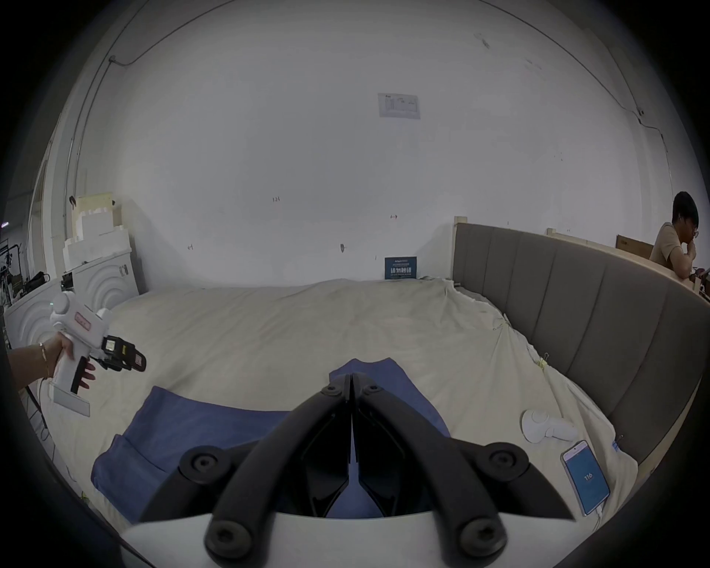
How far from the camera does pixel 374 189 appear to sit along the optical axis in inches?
39.12

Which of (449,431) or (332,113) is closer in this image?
(449,431)

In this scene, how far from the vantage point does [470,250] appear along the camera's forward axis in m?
0.813

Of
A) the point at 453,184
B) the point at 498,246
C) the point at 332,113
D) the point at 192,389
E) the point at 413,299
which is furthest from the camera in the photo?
the point at 453,184

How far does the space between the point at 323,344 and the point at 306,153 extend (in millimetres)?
930

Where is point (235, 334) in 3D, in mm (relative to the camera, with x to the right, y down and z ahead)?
(-388, 160, 598)

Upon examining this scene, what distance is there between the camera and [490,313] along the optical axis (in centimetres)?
56.9

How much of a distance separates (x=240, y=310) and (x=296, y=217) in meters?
0.543

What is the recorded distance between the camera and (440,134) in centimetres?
88.7

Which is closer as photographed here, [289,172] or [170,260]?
[289,172]

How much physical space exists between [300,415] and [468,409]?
1.235ft

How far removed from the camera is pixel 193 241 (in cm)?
104.4

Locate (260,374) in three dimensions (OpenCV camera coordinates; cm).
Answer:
(-22.2, 21.2, 43.4)

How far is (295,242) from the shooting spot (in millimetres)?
1069

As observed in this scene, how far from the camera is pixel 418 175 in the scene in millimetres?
967

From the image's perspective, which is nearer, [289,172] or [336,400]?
[336,400]

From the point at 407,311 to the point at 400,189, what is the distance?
65.2 cm

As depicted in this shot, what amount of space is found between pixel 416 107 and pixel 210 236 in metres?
1.386

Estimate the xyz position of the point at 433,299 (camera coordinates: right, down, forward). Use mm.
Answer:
(301, 56, 769)

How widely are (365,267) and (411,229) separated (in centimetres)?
32.2

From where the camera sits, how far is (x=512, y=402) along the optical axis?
288 mm

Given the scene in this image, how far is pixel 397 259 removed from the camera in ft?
3.632

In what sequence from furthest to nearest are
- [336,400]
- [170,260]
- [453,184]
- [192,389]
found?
1. [170,260]
2. [453,184]
3. [192,389]
4. [336,400]
